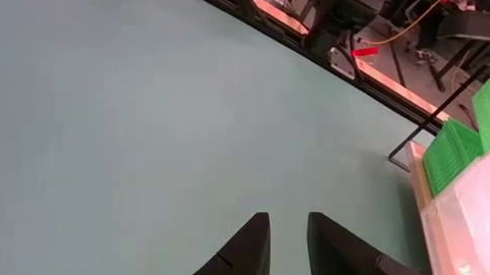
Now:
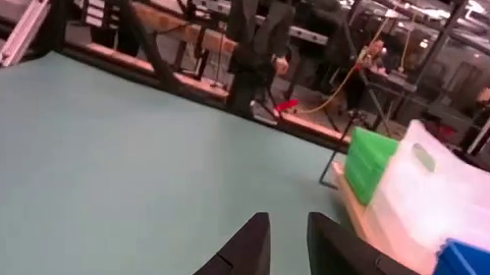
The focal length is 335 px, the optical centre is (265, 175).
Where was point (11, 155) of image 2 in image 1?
[84, 94]
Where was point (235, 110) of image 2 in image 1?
[312, 55]
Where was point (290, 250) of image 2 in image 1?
hidden
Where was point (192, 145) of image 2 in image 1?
[263, 96]
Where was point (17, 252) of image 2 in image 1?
[93, 218]
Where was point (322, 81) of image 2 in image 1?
[397, 9]
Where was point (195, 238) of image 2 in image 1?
hidden
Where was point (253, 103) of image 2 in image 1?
[333, 50]
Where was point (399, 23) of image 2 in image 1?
out of view
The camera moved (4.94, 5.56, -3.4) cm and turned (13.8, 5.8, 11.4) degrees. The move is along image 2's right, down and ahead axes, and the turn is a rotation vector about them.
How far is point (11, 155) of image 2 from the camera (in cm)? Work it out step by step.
Same point in image 1: (84, 94)
Lens distortion: small
Without the rotation = (84, 94) rotated by (-13.8, -5.8, -11.4) degrees = (36, 216)
Disparity in y = 216 - 155 = 61 px
Pixels from centre = 216 - 175 = 41 px
Depth = (focal length * move down - pixels from centre * move ahead) / disparity = (335 * 5.56 - 41 * (-3.4)) / 61 = (1862.6 - (-139.4)) / 61 = 2002 / 61 = 32.8 cm
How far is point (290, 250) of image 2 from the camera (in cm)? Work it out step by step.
Same point in image 1: hidden, so can't triangulate
Estimated depth ~ 37.3 cm
